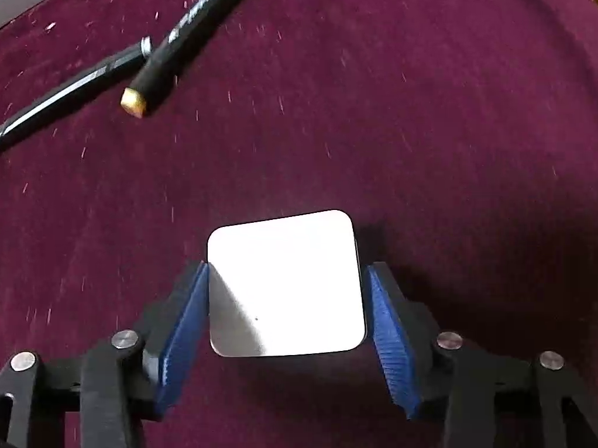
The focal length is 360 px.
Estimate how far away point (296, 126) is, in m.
0.162
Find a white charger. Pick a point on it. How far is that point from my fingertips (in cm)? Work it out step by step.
Where the fingertips would meet: at (287, 279), depth ~ 12.9 cm
White charger: at (285, 285), depth ~ 10.9 cm
Ahead = object depth - fingertip depth = 10.9 - 12.9 = -2.0 cm
Right of the fingertips ~ -0.1 cm
Down from the fingertips ~ -0.4 cm
Straight-line distance = sqrt(ahead**2 + right**2 + down**2) = sqrt((-2.0)**2 + (-0.1)**2 + (-0.4)**2) = 2.0 cm
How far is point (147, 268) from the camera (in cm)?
14.6
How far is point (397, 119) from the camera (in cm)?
15.5
